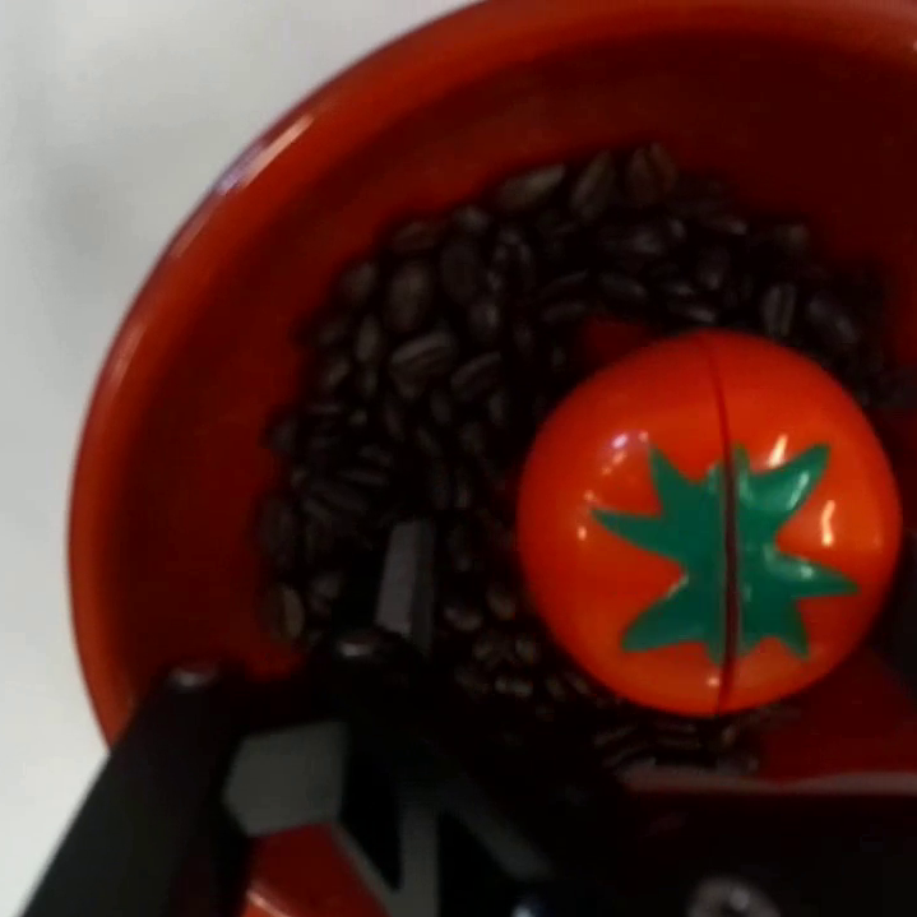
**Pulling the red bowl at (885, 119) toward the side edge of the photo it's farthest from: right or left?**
Left.

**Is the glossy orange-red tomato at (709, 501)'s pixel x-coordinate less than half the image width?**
No.

